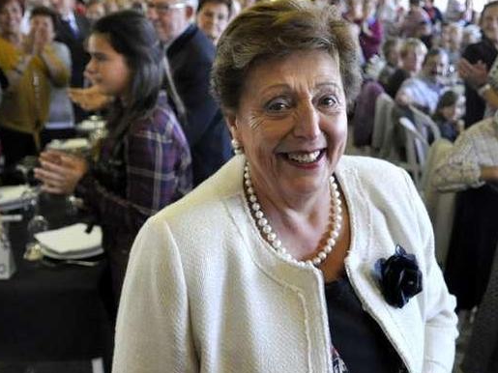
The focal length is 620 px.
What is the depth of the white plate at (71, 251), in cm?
189.4
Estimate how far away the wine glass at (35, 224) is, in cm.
208.5
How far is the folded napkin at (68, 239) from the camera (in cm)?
194.5
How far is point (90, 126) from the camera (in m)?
3.682
